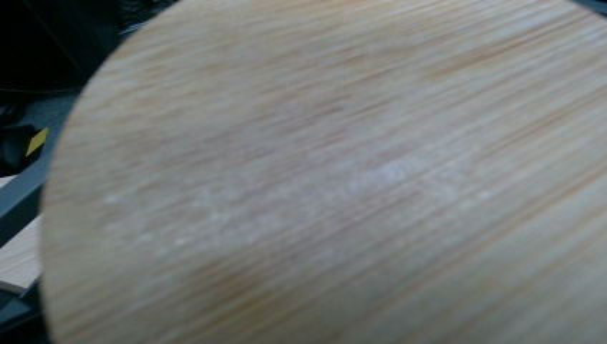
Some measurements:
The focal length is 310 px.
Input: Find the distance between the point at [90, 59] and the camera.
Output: Close to 1.197 meters.
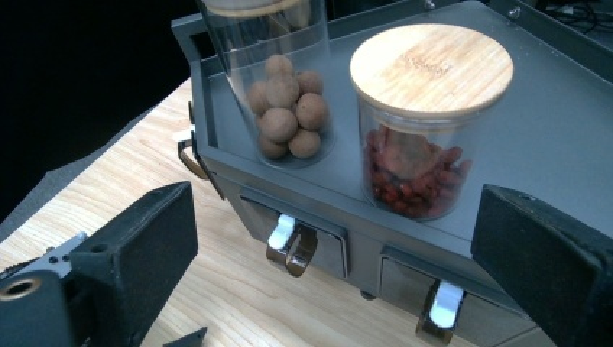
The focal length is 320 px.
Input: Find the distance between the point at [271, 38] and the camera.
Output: Close to 0.150 meters.
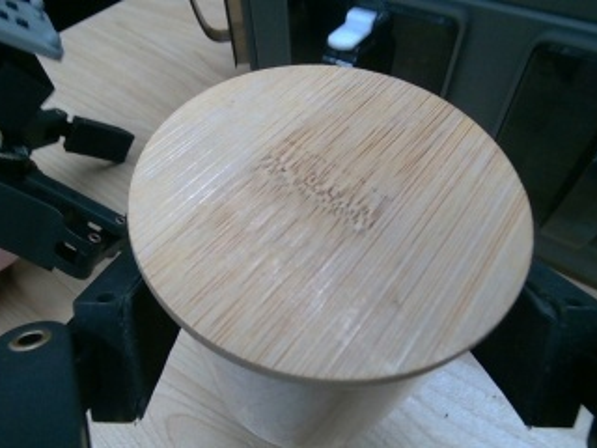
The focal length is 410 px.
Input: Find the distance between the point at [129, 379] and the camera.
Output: Close to 0.070 meters.
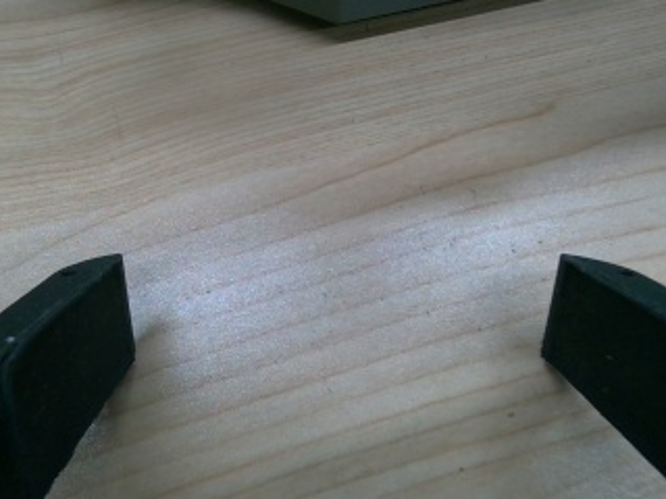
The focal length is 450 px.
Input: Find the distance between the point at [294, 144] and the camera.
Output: Close to 0.123 meters.
